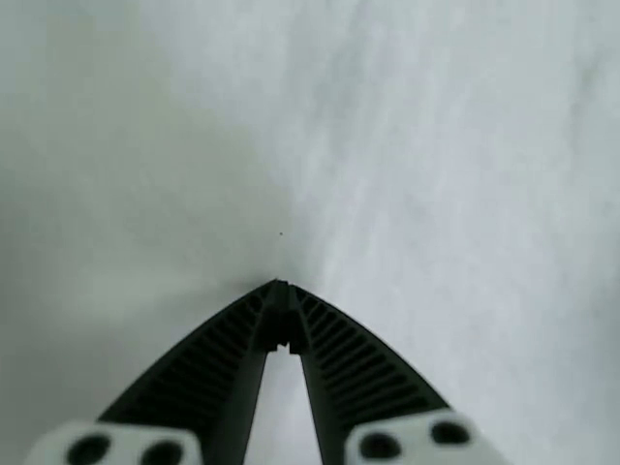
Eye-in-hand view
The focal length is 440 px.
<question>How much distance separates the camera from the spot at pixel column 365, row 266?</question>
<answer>It's 0.127m away.</answer>
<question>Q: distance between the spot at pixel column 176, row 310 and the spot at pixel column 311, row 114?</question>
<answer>It's about 0.071m.</answer>
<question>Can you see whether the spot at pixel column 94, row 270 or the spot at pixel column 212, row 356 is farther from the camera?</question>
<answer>The spot at pixel column 94, row 270 is the farther one.</answer>
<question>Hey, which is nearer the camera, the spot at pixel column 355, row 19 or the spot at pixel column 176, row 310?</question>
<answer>The spot at pixel column 355, row 19, I think.</answer>
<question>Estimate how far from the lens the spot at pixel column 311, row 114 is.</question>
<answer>It's about 0.119m away.</answer>
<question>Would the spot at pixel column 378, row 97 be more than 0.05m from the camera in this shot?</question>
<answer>yes</answer>
